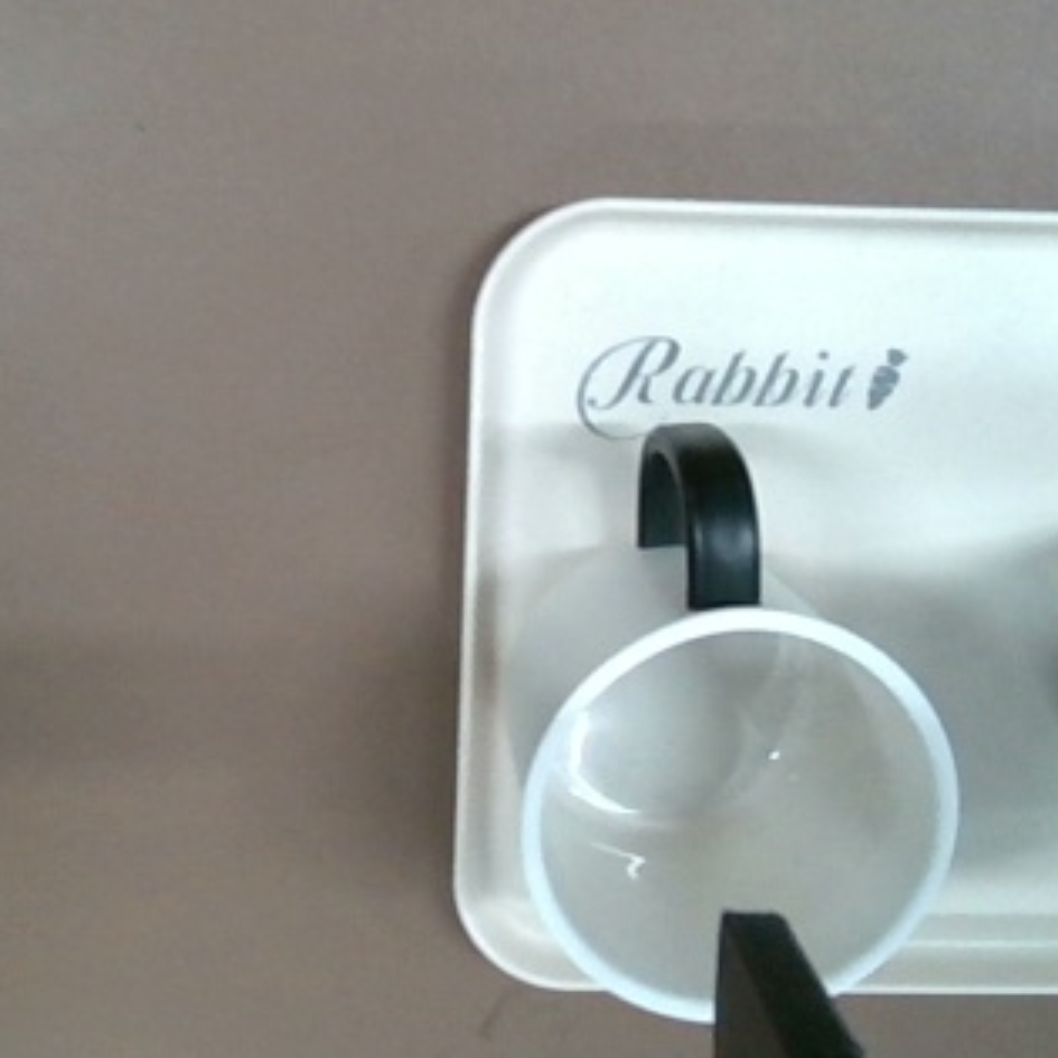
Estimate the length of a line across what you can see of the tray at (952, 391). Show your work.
Real size ≈ 22.3 cm
Edges: (957, 988), (980, 212)
Size in the image = √((980 - 957)² + (988 - 212)²) = 776 px
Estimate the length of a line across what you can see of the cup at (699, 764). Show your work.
Real size ≈ 11.8 cm
Edges: (561, 581), (861, 978)
Size in the image = √((861 - 561)² + (978 - 581)²) = 498 px
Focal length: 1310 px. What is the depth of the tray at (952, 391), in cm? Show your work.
Depth = focal length × real size / size in the image = 1310 × 22.3 / 776 = 37.6 cm
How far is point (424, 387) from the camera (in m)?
0.350
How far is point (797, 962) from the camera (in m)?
0.136
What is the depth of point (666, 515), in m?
0.331
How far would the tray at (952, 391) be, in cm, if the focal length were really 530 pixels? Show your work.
Depth = focal length × real size / size in the image = 530 × 22.3 / 776 = 15.2 cm
